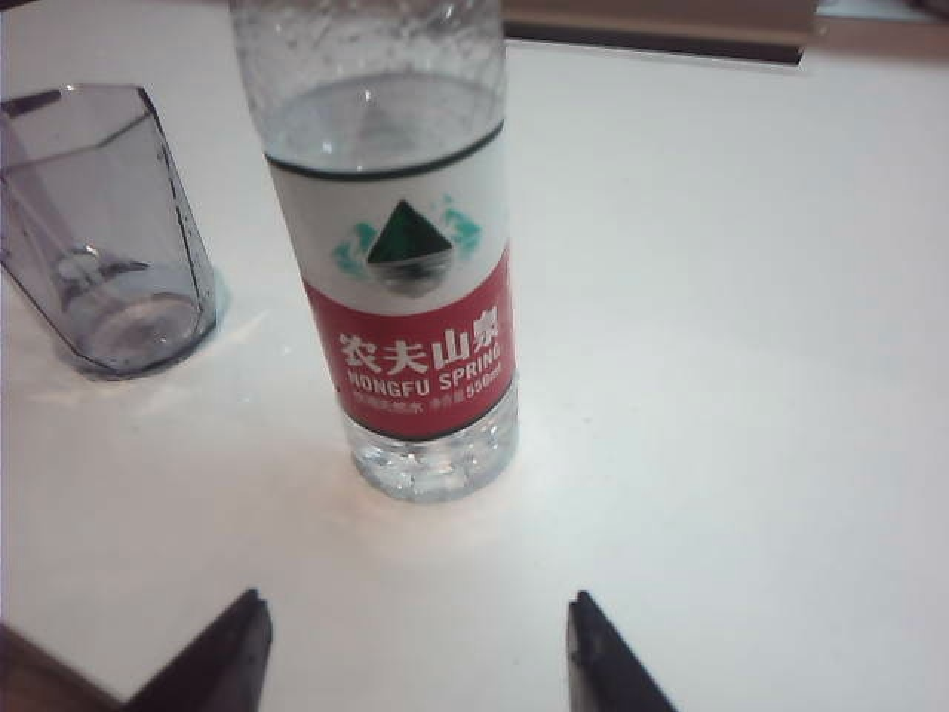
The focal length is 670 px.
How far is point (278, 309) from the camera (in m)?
0.33
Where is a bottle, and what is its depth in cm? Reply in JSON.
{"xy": [377, 95], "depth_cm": 14.1}
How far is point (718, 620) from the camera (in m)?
0.20
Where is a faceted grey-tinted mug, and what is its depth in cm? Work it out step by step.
Pixel: (104, 251)
Endpoints: (45, 91), (143, 370)
Size in pixels = √((143 − 45)² + (370 − 91)²) = 296 px
True size ≈ 11.8 cm
Distance = focal length × true size / size in pixels = 670 × 11.8 / 296 = 26.7 cm
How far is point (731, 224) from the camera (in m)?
0.36
